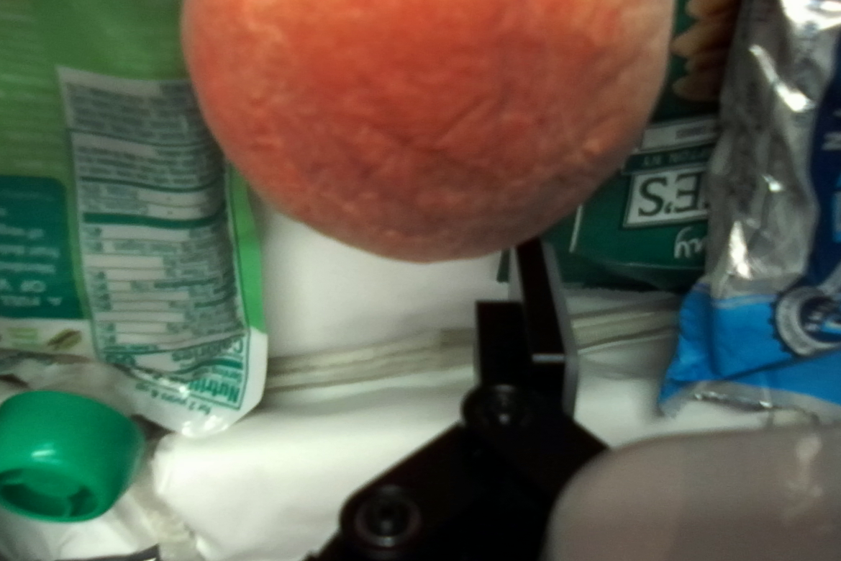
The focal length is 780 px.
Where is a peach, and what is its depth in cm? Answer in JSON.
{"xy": [431, 57], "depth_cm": 9.1}
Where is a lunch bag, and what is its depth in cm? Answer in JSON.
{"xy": [343, 329], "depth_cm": 20.3}
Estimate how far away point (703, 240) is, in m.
0.173
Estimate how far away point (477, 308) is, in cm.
13.6
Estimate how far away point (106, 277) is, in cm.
15.8
